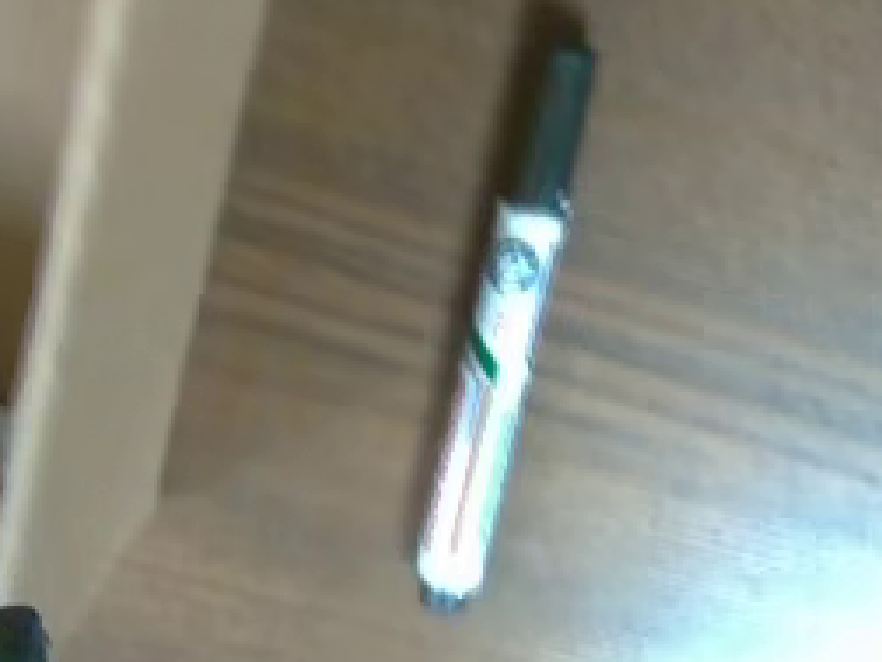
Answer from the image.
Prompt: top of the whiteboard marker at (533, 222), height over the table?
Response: 1.6 centimetres

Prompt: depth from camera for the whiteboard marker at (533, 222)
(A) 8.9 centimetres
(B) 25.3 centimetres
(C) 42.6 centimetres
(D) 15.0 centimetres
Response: (B) 25.3 centimetres

